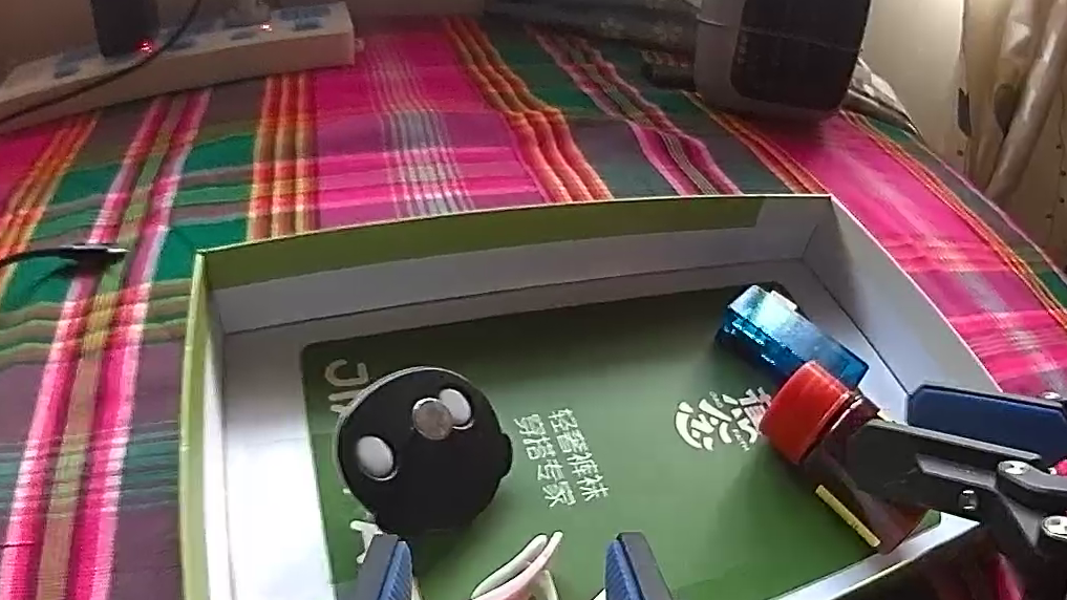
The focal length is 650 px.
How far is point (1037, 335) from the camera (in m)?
0.260
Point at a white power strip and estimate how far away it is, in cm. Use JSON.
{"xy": [170, 67], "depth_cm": 33.1}
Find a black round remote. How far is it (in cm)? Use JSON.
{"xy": [424, 450], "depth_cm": 15.7}
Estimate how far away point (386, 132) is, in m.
0.303
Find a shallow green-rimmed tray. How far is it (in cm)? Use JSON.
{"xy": [201, 471], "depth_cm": 14.1}
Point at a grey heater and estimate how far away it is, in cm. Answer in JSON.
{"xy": [784, 25], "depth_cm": 32.6}
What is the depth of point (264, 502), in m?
0.162
